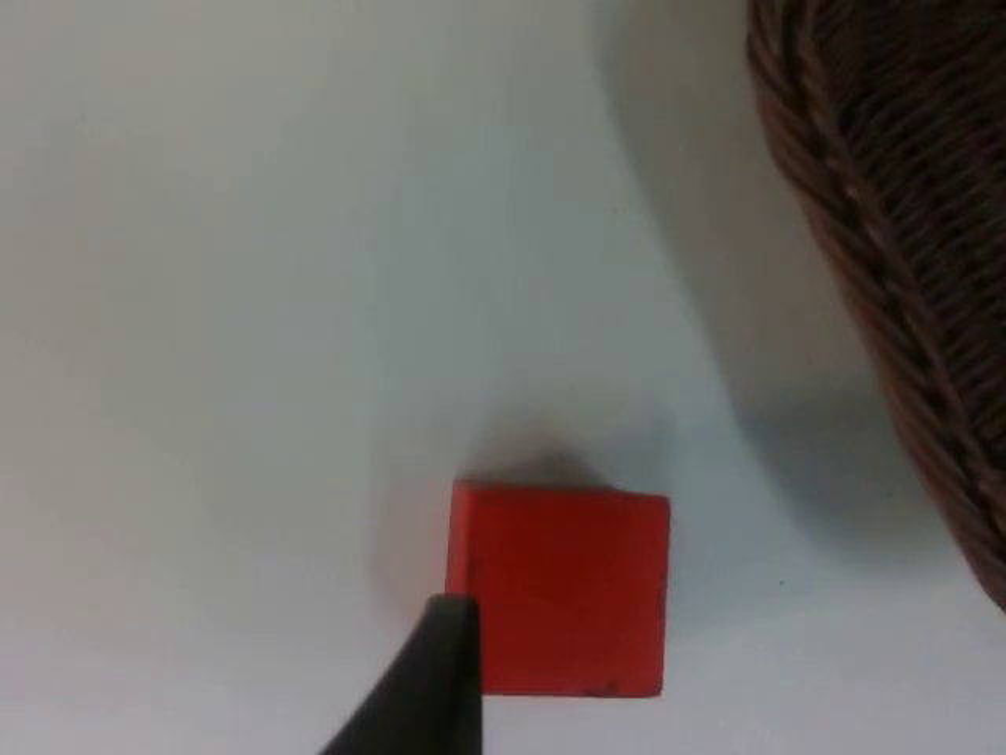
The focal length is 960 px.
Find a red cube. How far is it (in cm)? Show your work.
Pixel: (563, 567)
Endpoints: (446, 586), (664, 597)
Size in pixels = sqrt((664 - 446)^2 + (597 - 586)^2) = 218 px
Actual size: about 5.1 cm
Distance = focal length * actual size / size in pixels = 960 * 5.1 / 218 = 22.5 cm
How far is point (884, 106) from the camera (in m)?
0.28
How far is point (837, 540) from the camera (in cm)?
28.5
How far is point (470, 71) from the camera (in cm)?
28.3
